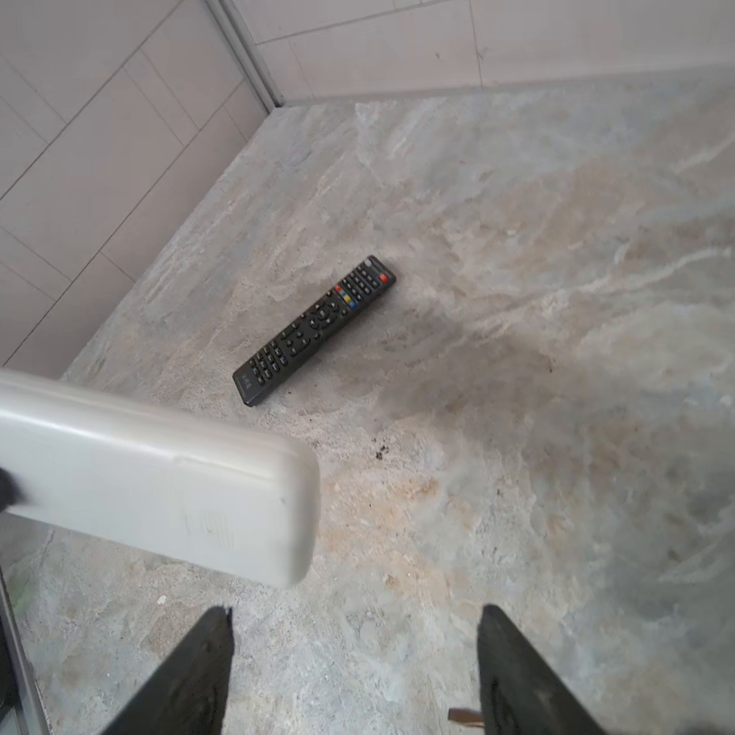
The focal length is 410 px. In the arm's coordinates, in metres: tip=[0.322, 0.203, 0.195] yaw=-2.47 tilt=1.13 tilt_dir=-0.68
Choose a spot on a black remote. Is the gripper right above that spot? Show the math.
Black remote: at (282, 356)
Spot straight below the gripper: (477, 674)
Offset right in the image ≈ -0.127 m
Offset up in the image ≈ 0.235 m
Image right, in the arm's axes = (cos(yaw), sin(yaw)) = (cos(-2.47), sin(-2.47)) = (-0.783, -0.622)
Image up, in the arm's axes = (-sin(yaw), cos(yaw)) = (0.622, -0.783)
Move = offset right × image right + offset up × image up = -0.127 × (-0.783, -0.622) + 0.235 × (0.622, -0.783) = (0.246, -0.105) m
Target = tip + move = (0.322, 0.203) + (0.246, -0.105) = (0.568, 0.098) m
Length of the move = √(0.246² + (-0.105)²) = 0.267 m
Lined up (within 0.02 m)? 0.267 ≥ 0.02, so no
